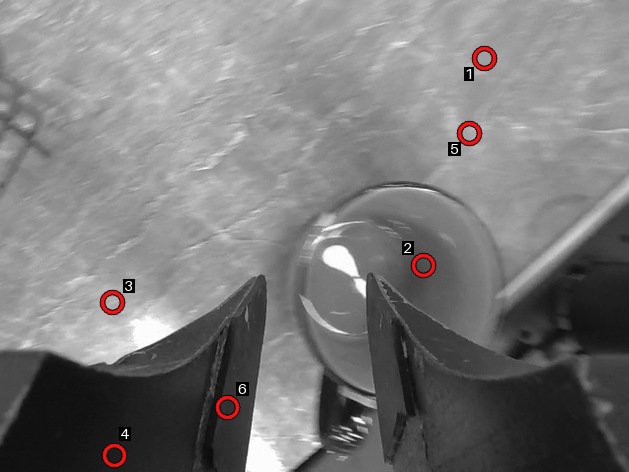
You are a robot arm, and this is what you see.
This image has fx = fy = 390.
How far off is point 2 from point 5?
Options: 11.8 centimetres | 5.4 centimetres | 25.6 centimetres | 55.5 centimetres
11.8 centimetres

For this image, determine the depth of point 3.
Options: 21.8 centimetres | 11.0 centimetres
21.8 centimetres

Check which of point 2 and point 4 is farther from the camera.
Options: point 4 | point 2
point 2

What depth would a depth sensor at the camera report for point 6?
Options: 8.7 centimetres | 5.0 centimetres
8.7 centimetres

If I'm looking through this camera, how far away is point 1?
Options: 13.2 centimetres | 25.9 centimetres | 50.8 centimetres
25.9 centimetres

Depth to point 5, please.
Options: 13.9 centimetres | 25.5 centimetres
25.5 centimetres

